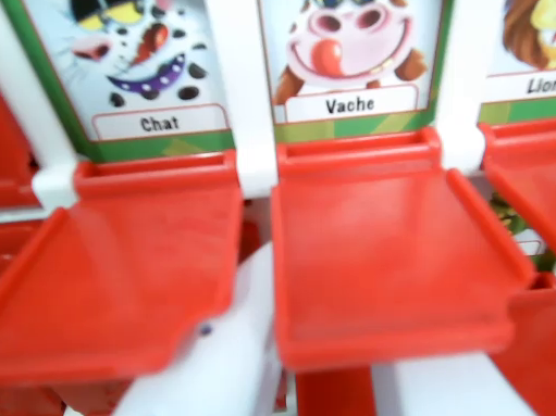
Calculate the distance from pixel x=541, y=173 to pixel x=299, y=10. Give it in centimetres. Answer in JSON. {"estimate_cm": 4.2}
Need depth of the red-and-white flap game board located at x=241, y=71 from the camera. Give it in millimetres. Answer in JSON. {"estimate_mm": 52}
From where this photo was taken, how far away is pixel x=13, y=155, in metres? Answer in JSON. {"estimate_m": 0.057}
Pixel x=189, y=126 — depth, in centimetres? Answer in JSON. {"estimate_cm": 6.3}
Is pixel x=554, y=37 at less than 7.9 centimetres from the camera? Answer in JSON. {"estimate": true}
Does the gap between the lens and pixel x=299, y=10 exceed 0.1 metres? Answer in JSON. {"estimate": false}
